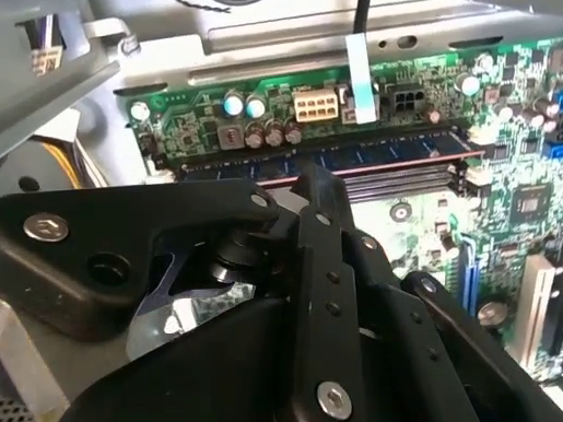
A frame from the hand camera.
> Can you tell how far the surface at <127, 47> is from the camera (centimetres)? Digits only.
15.8
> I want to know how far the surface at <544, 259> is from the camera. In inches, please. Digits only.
9.4
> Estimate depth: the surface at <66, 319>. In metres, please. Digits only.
0.066
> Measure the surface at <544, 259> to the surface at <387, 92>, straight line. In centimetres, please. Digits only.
14.0
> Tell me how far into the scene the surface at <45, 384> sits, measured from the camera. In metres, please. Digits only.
0.062
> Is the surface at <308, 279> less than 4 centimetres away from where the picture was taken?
Nope
